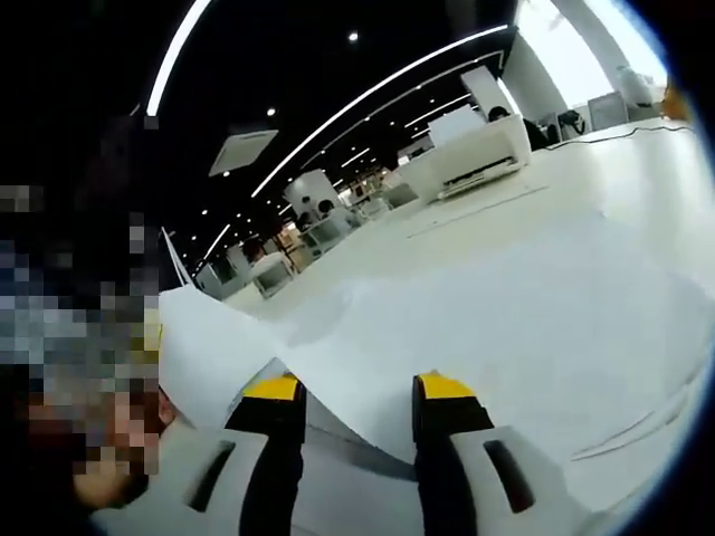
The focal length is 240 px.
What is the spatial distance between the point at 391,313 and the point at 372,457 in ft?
0.467

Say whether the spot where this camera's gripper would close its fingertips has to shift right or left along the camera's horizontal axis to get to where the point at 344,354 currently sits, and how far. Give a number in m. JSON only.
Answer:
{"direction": "left", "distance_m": 0.023}

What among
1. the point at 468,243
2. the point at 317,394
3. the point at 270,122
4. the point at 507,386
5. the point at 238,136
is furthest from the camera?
the point at 270,122

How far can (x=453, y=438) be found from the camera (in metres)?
0.054

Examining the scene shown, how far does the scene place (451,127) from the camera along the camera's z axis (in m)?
0.749

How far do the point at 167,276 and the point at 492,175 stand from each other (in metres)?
0.999

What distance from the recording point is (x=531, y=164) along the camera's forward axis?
465 millimetres

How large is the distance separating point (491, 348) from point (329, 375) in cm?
12.3

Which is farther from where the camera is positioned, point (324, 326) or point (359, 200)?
point (359, 200)

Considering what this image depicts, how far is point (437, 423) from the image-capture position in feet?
0.208

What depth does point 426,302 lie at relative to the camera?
20.1 centimetres

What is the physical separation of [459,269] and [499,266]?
0.045 meters

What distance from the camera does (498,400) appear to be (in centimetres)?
8.2

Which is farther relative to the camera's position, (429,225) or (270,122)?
(270,122)

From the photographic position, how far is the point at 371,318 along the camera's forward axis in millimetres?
228

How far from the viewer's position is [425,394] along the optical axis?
0.081 m

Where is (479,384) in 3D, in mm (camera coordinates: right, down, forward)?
(61, 57, 97)

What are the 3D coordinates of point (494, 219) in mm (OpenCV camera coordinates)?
(188, -72, 281)

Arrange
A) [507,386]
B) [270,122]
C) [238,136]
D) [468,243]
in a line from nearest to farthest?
1. [507,386]
2. [468,243]
3. [238,136]
4. [270,122]

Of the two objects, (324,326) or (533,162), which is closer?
(324,326)

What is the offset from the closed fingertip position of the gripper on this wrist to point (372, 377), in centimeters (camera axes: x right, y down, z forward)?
(-0.2, 1.7, 2.0)

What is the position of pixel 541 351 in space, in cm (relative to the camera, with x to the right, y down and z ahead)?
(9.3, 4.1, 8.8)

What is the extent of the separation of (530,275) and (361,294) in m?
0.205

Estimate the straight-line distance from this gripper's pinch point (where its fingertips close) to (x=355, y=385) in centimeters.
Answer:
3.4

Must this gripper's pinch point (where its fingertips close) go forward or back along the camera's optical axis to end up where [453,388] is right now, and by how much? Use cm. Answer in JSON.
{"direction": "back", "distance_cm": 4.4}

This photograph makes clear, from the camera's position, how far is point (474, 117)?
68.7 cm

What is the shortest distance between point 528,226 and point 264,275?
8.332ft
